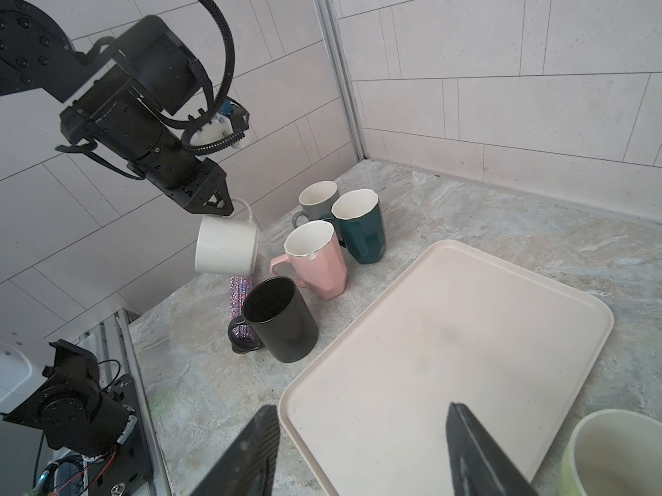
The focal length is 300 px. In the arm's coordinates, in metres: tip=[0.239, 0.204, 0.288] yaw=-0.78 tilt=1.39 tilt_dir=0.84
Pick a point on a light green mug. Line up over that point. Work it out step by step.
Light green mug: pixel (627, 456)
Spot straight below the gripper: below the picture
Offset right in the picture ≈ 0.175 m
Offset up in the picture ≈ 0.052 m
Picture right, in the arm's axes = (cos(yaw), sin(yaw)) = (cos(-0.78), sin(-0.78)) = (0.711, -0.703)
Picture up, in the arm's axes = (-sin(yaw), cos(yaw)) = (0.703, 0.711)
Move = offset right × picture right + offset up × picture up = 0.175 × (0.711, -0.703) + 0.052 × (0.703, 0.711) = (0.161, -0.086) m
Goal = tip + move = (0.239, 0.204) + (0.161, -0.086) = (0.400, 0.118) m
Length of the move = √(0.161² + (-0.086)²) = 0.183 m
Lined up before moving (within 0.02 m)? 0.183 ≥ 0.02, so no
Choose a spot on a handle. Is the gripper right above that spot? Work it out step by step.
Handle: pixel (283, 258)
Spot straight below the gripper: below the picture
Offset right in the picture ≈ -0.163 m
Offset up in the picture ≈ 0.330 m
Picture right, in the arm's axes = (cos(yaw), sin(yaw)) = (cos(-0.78), sin(-0.78)) = (0.711, -0.703)
Picture up, in the arm's axes = (-sin(yaw), cos(yaw)) = (0.703, 0.711)
Move = offset right × picture right + offset up × picture up = -0.163 × (0.711, -0.703) + 0.330 × (0.703, 0.711) = (0.116, 0.349) m
Goal = tip + move = (0.239, 0.204) + (0.116, 0.349) = (0.355, 0.553) m
Length of the move = √(0.116² + 0.349²) = 0.368 m
Lined up (within 0.02 m)? 0.368 ≥ 0.02, so no
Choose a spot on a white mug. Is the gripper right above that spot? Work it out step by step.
White mug: pixel (227, 238)
Spot straight below the gripper: below the picture
Offset right in the picture ≈ -0.220 m
Offset up in the picture ≈ 0.314 m
Picture right, in the arm's axes = (cos(yaw), sin(yaw)) = (cos(-0.78), sin(-0.78)) = (0.711, -0.703)
Picture up, in the arm's axes = (-sin(yaw), cos(yaw)) = (0.703, 0.711)
Move = offset right × picture right + offset up × picture up = -0.220 × (0.711, -0.703) + 0.314 × (0.703, 0.711) = (0.064, 0.378) m
Goal = tip + move = (0.239, 0.204) + (0.064, 0.378) = (0.303, 0.582) m
Length of the move = √(0.064² + 0.378²) = 0.383 m
Lined up (within 0.02 m)? 0.383 ≥ 0.02, so no
